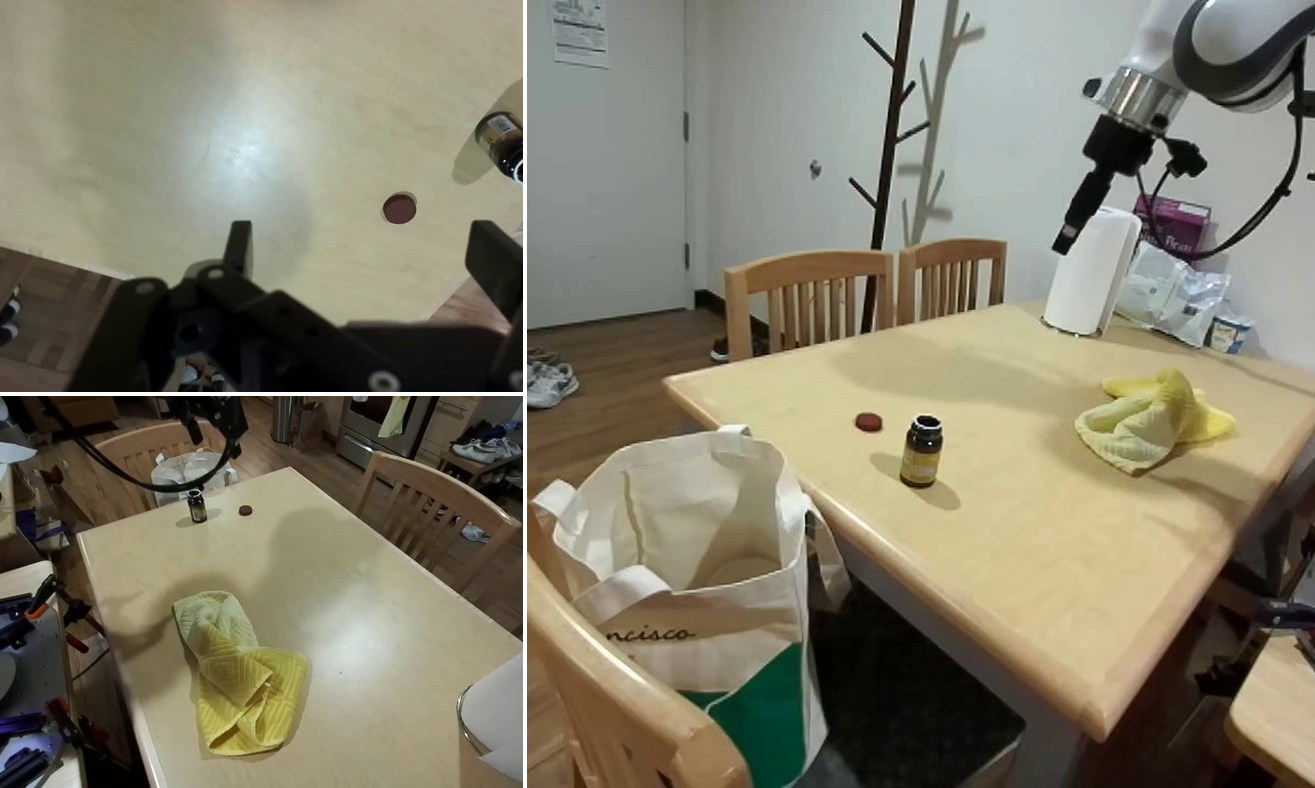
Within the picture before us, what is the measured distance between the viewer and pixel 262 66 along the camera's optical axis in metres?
0.410

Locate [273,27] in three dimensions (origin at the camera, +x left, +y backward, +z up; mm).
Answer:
(-12, -388, 164)

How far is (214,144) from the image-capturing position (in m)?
0.465

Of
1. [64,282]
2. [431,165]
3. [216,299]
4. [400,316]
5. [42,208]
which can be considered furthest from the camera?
[64,282]

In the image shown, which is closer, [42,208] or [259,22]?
[259,22]

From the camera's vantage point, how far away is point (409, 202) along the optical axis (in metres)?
0.486

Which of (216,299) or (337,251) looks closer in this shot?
(216,299)

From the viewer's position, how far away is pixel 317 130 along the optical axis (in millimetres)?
445

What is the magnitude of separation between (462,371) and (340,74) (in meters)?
0.369

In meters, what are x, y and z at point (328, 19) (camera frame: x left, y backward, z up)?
(-0.065, -0.380, 0.170)

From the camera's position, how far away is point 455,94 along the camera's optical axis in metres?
0.413

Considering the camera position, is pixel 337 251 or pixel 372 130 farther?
pixel 337 251

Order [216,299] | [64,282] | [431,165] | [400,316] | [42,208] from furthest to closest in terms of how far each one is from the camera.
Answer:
[64,282] → [400,316] → [42,208] → [431,165] → [216,299]

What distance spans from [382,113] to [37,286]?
1.886 metres

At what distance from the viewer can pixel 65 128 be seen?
1.520 ft

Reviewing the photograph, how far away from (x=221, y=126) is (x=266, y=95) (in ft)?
0.207

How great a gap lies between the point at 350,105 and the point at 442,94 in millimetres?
97

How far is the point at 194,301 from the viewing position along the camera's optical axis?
113mm

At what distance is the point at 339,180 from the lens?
481 mm

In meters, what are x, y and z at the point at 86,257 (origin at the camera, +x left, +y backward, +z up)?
(0.244, -0.576, -0.086)

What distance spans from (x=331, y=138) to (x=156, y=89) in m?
0.197

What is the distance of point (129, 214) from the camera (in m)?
0.529

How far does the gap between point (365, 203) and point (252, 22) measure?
0.251m
